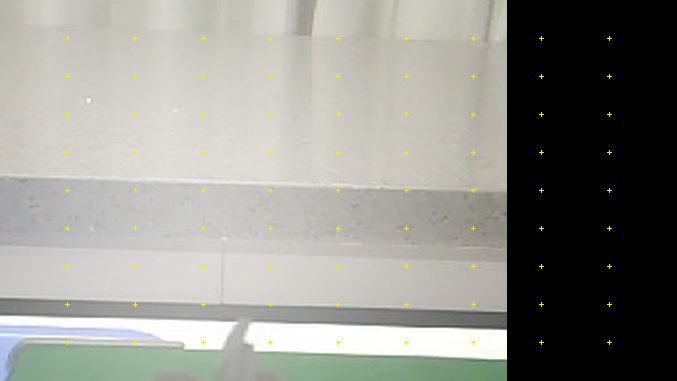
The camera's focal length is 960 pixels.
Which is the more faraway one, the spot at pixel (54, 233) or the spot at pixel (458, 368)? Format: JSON {"estimate": "spot at pixel (54, 233)"}
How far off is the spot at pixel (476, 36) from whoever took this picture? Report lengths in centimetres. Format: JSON {"estimate_cm": 121.3}
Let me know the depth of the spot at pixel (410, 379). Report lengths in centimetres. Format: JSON {"estimate_cm": 42.7}
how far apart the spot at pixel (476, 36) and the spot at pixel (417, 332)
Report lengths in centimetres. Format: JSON {"estimate_cm": 66.8}
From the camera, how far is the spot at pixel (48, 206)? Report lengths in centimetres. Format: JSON {"estimate_cm": 60.5}
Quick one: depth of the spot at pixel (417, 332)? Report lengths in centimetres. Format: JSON {"estimate_cm": 63.2}
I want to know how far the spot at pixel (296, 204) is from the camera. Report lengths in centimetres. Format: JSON {"estimate_cm": 61.2}
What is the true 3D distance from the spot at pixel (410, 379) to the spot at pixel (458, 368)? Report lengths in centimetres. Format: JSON {"estimate_cm": 2.5}
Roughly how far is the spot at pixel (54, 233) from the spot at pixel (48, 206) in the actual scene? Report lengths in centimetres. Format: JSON {"estimate_cm": 2.0}
